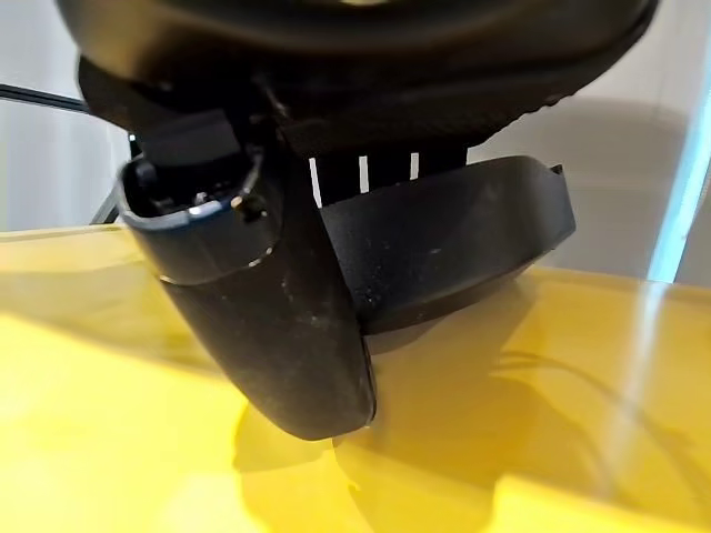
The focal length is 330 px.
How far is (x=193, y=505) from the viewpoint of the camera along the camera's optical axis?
10.2 cm

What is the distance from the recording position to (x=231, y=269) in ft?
0.205

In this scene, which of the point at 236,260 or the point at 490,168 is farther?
the point at 490,168

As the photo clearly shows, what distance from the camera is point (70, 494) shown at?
0.106m

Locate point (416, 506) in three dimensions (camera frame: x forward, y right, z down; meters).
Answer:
(0.095, 0.017, 0.065)

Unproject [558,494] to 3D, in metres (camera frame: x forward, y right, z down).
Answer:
(0.099, 0.060, 0.065)

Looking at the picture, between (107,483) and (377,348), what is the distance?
0.360ft

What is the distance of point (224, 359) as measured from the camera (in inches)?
3.11

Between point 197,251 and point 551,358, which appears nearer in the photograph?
point 197,251

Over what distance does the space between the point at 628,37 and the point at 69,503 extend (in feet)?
0.588

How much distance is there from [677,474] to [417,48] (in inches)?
5.96

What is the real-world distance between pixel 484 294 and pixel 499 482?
6.2 centimetres

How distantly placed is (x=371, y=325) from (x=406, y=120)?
64 mm

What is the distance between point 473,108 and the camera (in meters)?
0.064

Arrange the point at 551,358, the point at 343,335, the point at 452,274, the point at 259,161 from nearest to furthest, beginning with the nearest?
1. the point at 259,161
2. the point at 343,335
3. the point at 452,274
4. the point at 551,358

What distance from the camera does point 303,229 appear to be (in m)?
0.067

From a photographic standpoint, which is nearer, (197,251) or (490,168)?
(197,251)

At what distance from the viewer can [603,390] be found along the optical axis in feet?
0.472

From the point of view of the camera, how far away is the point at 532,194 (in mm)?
125

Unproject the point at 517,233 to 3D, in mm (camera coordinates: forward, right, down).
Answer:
(120, 58, -16)

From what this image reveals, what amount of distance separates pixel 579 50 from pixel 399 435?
0.371ft

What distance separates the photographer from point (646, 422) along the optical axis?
5.32 inches

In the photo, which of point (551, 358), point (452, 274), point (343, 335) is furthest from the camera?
point (551, 358)
